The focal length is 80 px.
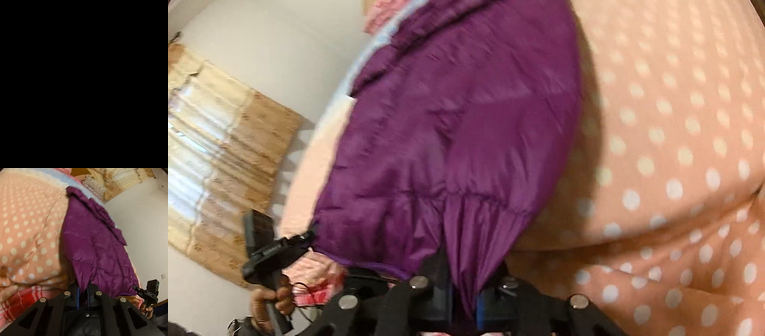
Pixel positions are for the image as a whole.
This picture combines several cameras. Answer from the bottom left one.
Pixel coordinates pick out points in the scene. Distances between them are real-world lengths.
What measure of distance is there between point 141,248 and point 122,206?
1346mm

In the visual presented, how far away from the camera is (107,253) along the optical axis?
0.745 ft

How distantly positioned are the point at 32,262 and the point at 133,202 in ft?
8.399

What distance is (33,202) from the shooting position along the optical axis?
5.04 inches

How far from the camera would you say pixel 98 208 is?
358 millimetres

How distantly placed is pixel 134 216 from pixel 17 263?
2204 mm

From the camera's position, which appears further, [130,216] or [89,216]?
[130,216]

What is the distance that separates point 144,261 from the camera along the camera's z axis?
3.671 feet

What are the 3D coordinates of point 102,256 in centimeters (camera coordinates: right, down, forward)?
(4.7, 1.0, 19.6)

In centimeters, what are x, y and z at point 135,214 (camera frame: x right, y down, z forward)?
(129.2, -95.1, 153.6)

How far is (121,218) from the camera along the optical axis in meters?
1.834

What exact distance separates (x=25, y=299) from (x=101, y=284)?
16.9cm

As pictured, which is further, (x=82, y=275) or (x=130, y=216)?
(x=130, y=216)

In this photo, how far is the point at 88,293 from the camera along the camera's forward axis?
0.256 feet

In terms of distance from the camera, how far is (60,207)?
7.13 inches

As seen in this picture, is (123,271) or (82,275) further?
(123,271)

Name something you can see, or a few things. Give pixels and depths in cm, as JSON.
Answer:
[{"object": "spotted orange blanket", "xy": [16, 226], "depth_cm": 8.7}, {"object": "purple puffy jacket", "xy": [91, 245], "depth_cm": 17.6}]

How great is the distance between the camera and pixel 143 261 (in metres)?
1.134
